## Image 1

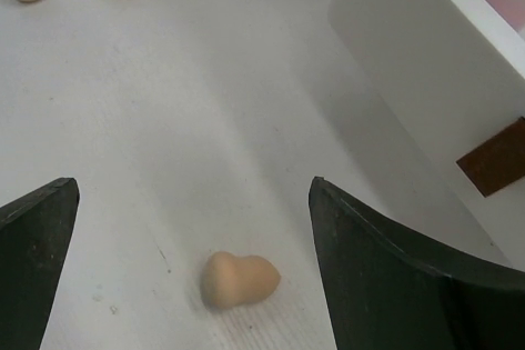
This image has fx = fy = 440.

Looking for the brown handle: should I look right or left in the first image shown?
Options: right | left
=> right
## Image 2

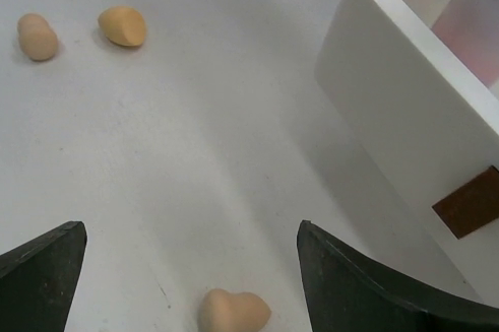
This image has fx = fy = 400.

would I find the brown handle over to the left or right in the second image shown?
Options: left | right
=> right
